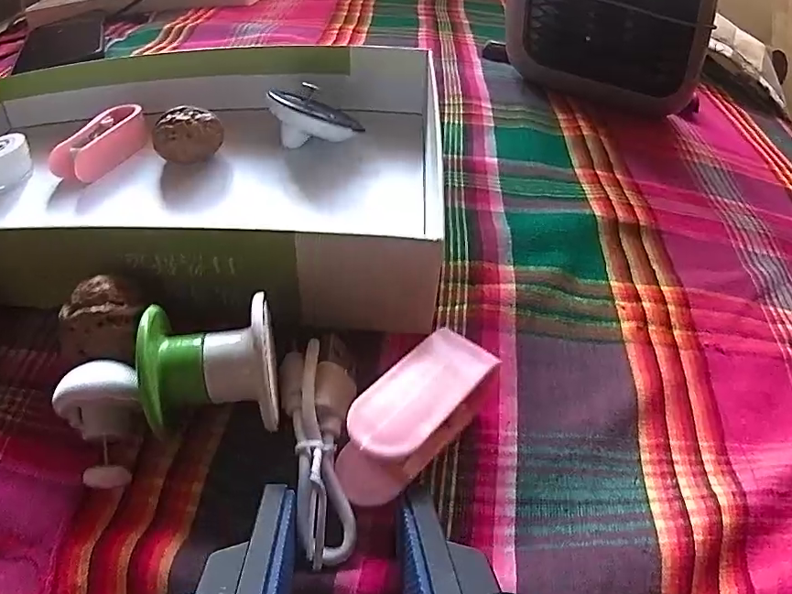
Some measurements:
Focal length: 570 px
> Suppose two copies of the cloth @ (x=727, y=435) slid sideways at the same speed in opposite directions. Which way, left or right, is the one that exits the photo last going?
left
> If this photo were flipped top to bottom, which half would the part of the cloth @ (x=727, y=435) appear in, right or left?
right
